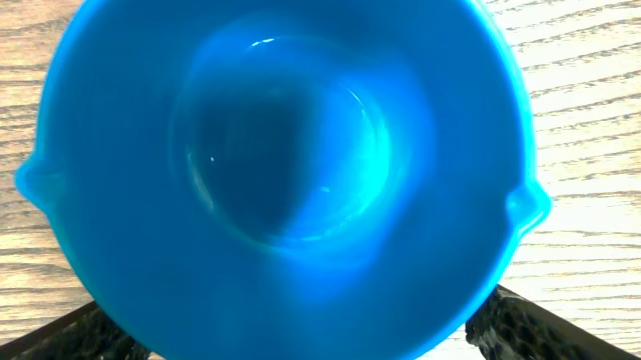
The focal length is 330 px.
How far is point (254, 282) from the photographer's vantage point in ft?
0.298

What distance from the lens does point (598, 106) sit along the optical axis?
0.331 feet

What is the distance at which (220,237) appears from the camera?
9.5 centimetres

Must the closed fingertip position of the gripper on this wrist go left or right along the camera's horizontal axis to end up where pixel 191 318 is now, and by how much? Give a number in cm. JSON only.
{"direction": "left", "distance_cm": 2.8}

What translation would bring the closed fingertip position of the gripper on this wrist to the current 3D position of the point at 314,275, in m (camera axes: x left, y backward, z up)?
(0.001, -0.004, 0.005)

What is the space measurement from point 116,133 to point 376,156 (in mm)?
68

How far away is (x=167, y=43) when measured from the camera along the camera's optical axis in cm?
7.0

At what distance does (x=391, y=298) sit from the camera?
3.16 inches

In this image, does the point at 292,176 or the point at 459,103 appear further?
the point at 292,176

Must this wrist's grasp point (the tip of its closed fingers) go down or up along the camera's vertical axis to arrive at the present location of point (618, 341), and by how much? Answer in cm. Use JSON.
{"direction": "down", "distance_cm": 2.8}

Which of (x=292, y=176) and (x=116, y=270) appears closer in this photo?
(x=116, y=270)

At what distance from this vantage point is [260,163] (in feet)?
0.328

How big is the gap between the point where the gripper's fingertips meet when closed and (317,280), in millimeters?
4

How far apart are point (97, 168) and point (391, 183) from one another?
2.95 inches

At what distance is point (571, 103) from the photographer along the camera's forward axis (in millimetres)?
100

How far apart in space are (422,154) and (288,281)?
5.3 cm

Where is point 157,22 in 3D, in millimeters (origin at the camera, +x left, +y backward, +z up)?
(32, -63, 31)

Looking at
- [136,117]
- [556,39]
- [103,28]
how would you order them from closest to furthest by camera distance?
[103,28], [136,117], [556,39]

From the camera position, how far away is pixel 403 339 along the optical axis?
0.226 ft

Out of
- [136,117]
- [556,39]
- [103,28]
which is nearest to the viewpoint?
[103,28]

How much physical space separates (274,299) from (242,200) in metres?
0.032

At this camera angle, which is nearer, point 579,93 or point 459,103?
point 459,103

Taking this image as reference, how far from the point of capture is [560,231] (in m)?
0.111

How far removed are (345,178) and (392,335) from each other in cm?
4.7

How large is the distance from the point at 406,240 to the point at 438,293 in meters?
0.021

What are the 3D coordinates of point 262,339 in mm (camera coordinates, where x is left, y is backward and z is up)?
(14, -75, -37)

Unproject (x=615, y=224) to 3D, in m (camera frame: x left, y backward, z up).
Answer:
(-0.101, -0.111, -0.015)
